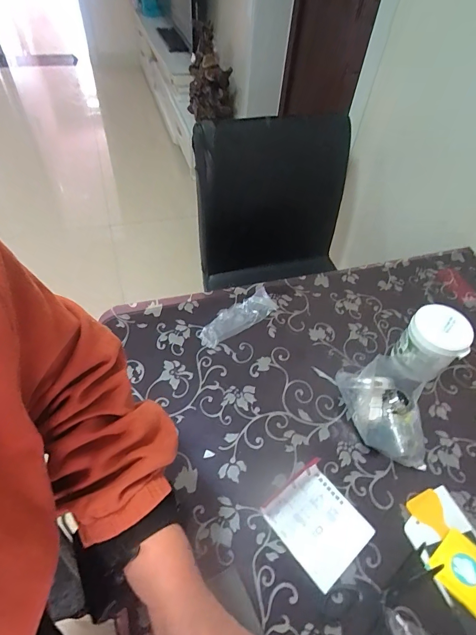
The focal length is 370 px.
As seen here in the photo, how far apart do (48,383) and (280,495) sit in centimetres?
32.9

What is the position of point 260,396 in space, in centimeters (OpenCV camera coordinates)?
(3.5, 12.0, 56.1)

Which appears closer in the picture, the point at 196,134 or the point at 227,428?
the point at 227,428

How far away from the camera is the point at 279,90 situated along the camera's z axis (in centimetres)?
154.1

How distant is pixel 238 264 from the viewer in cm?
120.7

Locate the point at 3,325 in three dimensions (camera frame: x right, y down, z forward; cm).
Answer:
(-11.9, 0.4, 18.8)

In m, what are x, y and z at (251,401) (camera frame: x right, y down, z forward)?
(0.021, 0.127, 0.553)

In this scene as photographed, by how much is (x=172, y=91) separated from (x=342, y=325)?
81.51 inches

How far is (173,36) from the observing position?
2.20 m

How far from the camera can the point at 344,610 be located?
406mm

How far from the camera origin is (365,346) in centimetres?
63.7

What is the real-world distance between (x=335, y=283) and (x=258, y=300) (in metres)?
0.17

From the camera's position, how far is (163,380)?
0.56 meters

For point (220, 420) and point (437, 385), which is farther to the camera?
point (437, 385)

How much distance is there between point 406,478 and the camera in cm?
50.0

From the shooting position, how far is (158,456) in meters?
0.31

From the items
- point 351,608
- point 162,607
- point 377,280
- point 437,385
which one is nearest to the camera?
point 162,607

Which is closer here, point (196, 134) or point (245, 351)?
point (245, 351)

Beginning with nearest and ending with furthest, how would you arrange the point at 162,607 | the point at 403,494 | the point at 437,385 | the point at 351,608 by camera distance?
the point at 162,607 < the point at 351,608 < the point at 403,494 < the point at 437,385

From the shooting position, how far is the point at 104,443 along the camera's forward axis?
0.29m

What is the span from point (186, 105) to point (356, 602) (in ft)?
7.42

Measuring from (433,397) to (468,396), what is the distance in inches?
2.47

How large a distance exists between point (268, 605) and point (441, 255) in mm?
729
